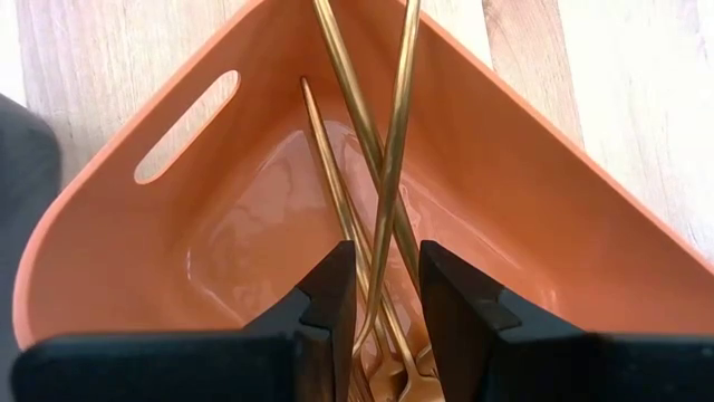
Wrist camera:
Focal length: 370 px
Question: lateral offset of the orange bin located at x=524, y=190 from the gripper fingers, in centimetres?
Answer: 5.8 centimetres right

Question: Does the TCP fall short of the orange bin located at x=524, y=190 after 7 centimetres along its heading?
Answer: no

